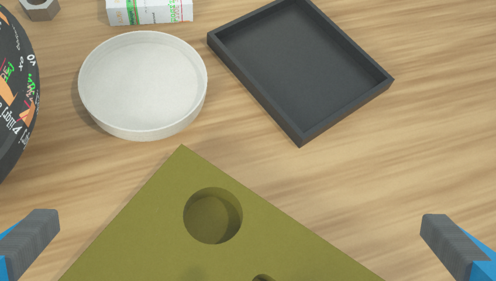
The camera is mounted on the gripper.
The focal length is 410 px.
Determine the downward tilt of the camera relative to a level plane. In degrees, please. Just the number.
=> 60
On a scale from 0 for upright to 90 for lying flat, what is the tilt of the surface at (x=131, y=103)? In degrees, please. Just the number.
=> 90
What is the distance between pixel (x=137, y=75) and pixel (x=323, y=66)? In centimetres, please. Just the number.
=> 15.3
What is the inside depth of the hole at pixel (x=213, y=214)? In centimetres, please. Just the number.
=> 1.7
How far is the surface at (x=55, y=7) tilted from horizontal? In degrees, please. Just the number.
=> 90
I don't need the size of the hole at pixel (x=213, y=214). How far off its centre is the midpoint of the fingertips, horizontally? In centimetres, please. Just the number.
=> 4.7
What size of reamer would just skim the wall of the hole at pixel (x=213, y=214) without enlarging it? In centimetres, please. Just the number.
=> 3.7
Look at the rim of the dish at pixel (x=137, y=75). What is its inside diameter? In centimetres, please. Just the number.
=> 9.1
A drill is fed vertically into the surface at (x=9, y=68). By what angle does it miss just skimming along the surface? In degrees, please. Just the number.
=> 42
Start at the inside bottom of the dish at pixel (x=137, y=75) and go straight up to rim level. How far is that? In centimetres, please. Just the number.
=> 1.2
